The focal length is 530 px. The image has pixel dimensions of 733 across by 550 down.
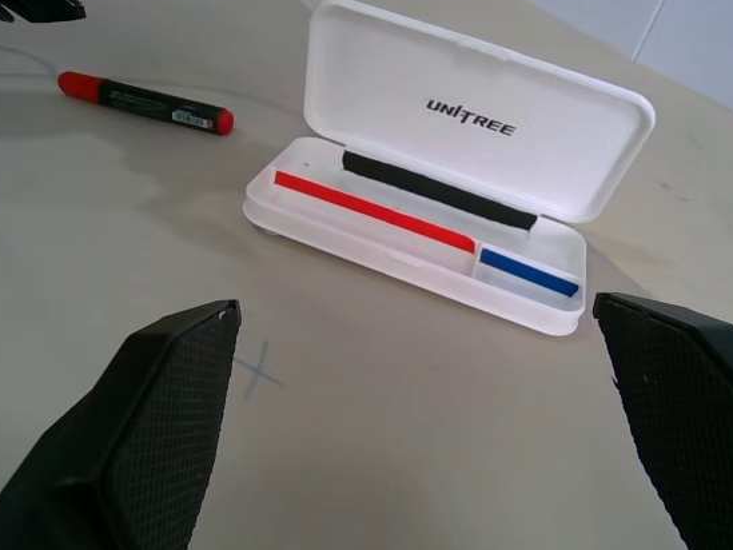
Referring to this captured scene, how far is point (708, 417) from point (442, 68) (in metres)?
0.25

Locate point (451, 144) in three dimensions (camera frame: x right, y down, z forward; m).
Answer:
(0.050, -0.076, 0.304)

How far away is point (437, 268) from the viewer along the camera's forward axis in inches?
11.14

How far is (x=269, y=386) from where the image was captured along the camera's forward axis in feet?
0.77

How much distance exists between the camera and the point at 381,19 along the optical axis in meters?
0.28

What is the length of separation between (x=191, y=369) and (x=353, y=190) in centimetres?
26.3

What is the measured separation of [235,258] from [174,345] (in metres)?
0.23

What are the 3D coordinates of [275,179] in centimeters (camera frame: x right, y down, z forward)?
(-5.5, -5.8, 32.0)

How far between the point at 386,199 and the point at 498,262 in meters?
0.08

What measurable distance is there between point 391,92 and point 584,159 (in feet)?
0.38

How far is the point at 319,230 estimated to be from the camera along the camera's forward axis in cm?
29.7

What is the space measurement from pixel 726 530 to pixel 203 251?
0.890ft

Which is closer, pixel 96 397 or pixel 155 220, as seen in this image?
pixel 96 397

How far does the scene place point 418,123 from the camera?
303 millimetres

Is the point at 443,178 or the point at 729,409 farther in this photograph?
the point at 443,178

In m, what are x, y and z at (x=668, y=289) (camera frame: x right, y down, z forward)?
(0.205, 0.010, 0.349)

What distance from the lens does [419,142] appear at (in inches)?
12.15

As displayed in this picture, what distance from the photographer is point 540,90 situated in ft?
0.90

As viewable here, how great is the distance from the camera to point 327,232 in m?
0.30

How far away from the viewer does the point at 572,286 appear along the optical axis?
0.993 ft

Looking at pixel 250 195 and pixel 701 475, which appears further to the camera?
pixel 250 195
